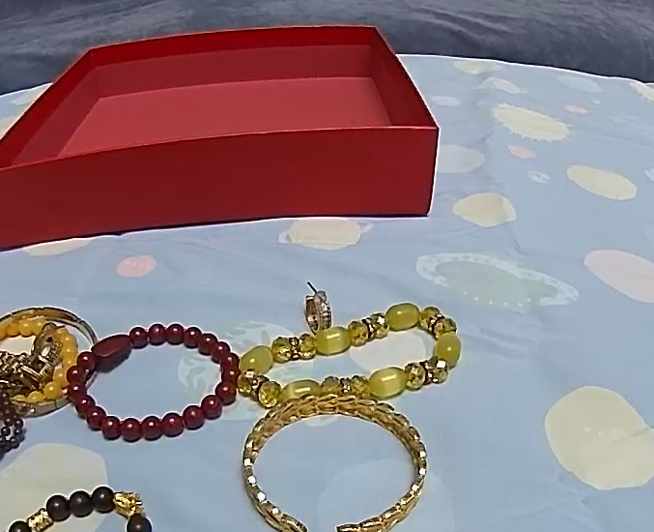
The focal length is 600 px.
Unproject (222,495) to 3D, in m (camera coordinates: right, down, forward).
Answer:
(-0.033, 0.071, 0.176)

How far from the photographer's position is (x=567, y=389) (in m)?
0.213

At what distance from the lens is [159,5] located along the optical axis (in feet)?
3.413

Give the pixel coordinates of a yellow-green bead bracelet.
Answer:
(354, 357)

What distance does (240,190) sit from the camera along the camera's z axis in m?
0.296

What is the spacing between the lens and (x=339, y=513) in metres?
0.171

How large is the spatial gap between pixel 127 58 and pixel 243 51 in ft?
0.319

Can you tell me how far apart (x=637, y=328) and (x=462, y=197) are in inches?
4.84

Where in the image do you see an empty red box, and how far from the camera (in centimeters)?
[199, 139], 27.9 centimeters

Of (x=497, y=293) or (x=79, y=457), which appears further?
(x=497, y=293)

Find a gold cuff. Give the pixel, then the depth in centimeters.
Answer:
(334,468), 18.4 centimeters

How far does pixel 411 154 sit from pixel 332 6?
78.0cm

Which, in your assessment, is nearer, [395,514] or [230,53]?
[395,514]

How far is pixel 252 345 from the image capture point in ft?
0.762

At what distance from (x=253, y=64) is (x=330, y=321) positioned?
0.319m

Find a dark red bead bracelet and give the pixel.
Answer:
(151, 381)

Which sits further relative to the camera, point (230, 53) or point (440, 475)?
point (230, 53)

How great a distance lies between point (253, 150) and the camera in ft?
0.932

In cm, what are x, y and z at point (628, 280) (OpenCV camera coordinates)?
(14.8, -0.1, 27.2)

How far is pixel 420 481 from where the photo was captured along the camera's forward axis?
0.586ft

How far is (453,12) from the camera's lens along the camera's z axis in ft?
3.198
